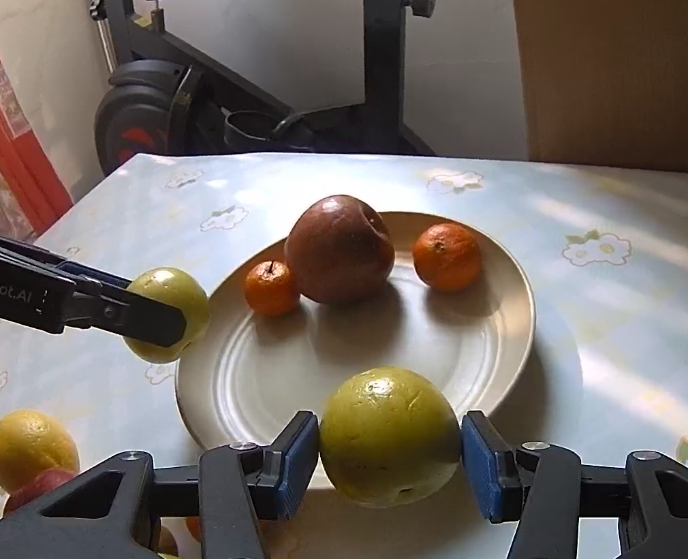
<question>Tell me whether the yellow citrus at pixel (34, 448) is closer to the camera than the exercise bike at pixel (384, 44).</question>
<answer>Yes.</answer>
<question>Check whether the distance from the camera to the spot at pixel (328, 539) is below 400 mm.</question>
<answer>Yes.</answer>
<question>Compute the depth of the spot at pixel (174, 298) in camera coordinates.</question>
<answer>Roughly 225 mm.</answer>
